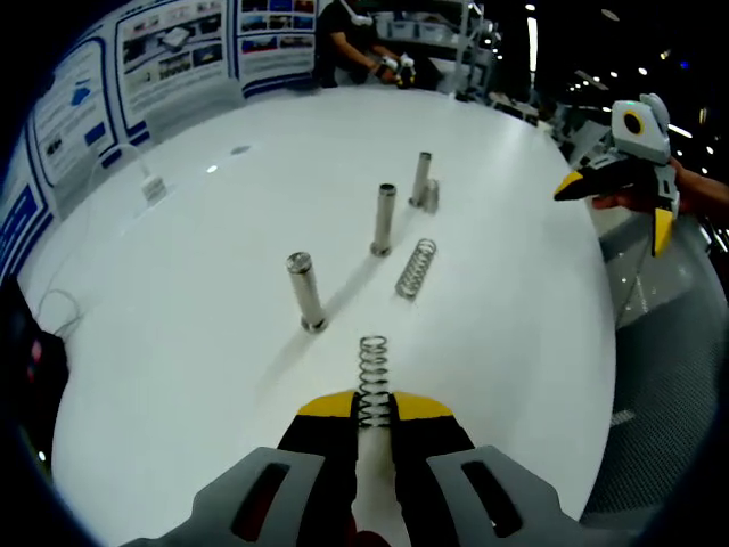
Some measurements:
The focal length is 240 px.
The surface at (314,270) further away than the surface at (202,223)? Yes or no?
Answer:
No
Nearer to camera: the surface at (551,263), or the surface at (522,408)?
Answer:
The surface at (522,408)
The loose spring at (416,266) is how far from the camera?
Answer:
Approx. 18.2 centimetres
Is it more than 10 centimetres from the camera to the surface at (516,211)? Yes or no?
Answer:
Yes
Guess how far the surface at (330,260) is from the lens.
Answer:
Approx. 18.5 centimetres
